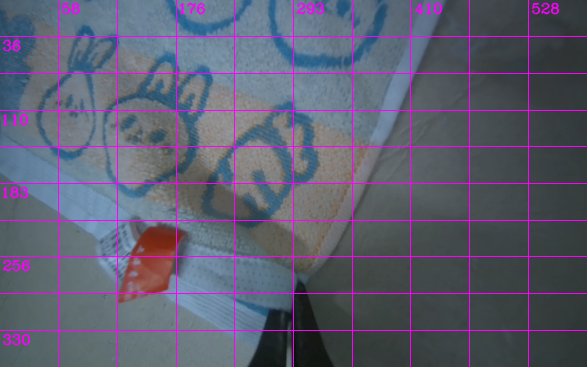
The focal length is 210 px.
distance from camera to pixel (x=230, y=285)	0.097 m.
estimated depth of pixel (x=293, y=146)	0.088 m.
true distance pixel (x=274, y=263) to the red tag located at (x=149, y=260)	0.054 m.
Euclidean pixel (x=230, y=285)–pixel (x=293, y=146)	0.067 m.
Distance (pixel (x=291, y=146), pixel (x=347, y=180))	0.027 m.
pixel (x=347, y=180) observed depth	0.086 m.
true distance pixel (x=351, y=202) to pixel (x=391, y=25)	0.066 m.
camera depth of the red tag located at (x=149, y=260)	0.089 m.
